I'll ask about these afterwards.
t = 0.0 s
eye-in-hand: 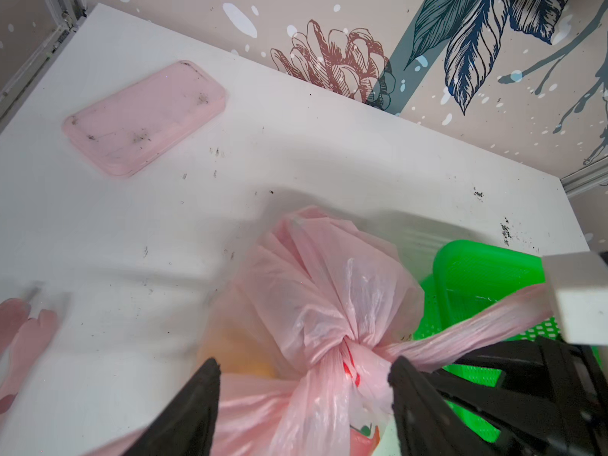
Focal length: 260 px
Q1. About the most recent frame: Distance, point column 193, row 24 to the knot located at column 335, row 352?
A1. approximately 55 cm

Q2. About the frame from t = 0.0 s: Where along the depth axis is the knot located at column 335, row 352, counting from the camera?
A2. approximately 18 cm

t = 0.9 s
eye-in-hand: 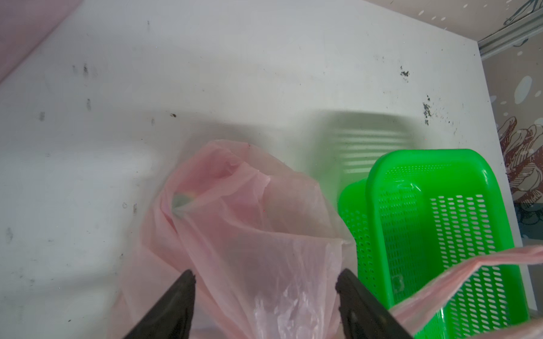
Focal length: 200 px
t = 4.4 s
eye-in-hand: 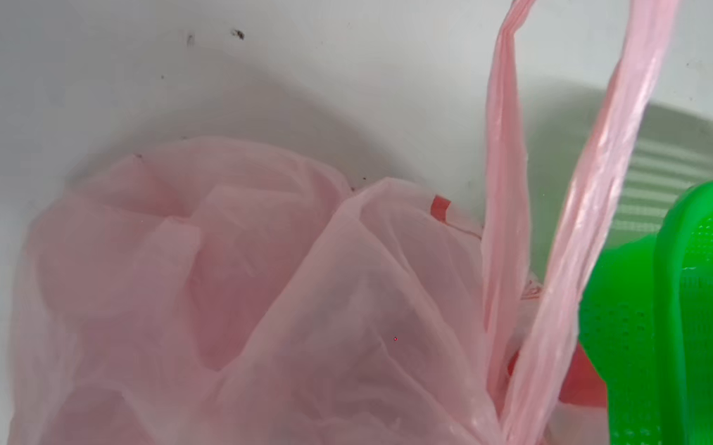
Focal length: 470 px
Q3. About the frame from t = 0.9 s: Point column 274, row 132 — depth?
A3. approximately 30 cm

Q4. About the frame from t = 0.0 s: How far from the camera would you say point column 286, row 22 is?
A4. approximately 44 cm

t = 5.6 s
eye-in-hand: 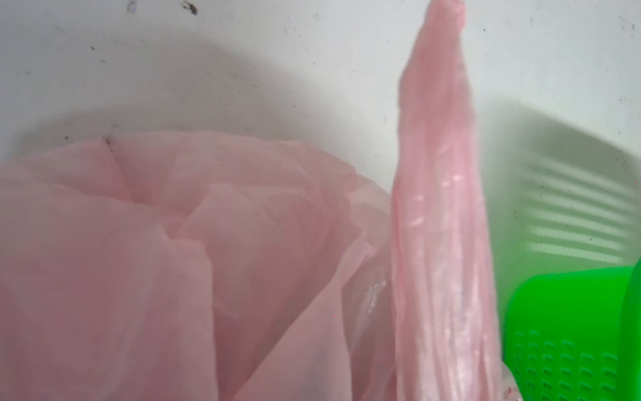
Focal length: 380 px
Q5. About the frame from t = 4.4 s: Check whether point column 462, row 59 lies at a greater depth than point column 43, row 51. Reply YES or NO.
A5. YES

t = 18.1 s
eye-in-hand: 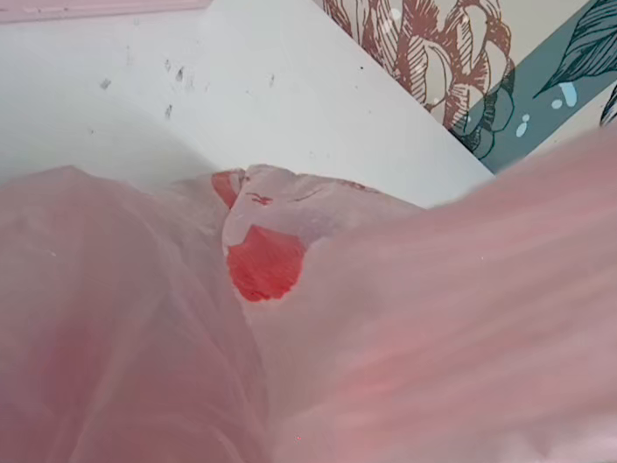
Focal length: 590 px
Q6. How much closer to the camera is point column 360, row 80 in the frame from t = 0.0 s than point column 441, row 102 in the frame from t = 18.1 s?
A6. 13 cm

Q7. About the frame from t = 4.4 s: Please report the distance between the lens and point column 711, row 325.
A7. approximately 37 cm

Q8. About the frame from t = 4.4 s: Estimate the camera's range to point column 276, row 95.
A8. approximately 26 cm

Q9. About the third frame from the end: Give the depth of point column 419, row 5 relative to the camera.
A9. approximately 30 cm

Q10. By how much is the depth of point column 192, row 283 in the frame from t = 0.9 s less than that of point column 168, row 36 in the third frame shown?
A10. 16 cm

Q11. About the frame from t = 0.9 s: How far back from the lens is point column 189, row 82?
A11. approximately 26 cm

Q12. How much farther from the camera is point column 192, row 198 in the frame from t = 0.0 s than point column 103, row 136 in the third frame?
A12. 12 cm

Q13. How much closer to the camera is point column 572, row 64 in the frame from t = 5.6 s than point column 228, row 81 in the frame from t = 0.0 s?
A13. 13 cm

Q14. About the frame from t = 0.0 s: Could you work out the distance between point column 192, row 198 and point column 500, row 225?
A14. approximately 60 cm

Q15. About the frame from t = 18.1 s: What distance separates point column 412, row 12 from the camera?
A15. approximately 60 cm

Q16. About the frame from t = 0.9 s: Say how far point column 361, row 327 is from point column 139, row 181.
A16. approximately 24 cm

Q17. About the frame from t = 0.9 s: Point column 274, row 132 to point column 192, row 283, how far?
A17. approximately 23 cm

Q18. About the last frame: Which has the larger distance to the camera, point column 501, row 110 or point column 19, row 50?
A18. point column 501, row 110

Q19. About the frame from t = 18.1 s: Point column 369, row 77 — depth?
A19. approximately 59 cm

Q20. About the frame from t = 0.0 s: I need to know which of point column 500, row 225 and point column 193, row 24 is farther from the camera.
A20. point column 500, row 225

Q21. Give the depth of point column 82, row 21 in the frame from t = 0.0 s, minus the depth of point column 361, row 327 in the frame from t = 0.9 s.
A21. 35 cm

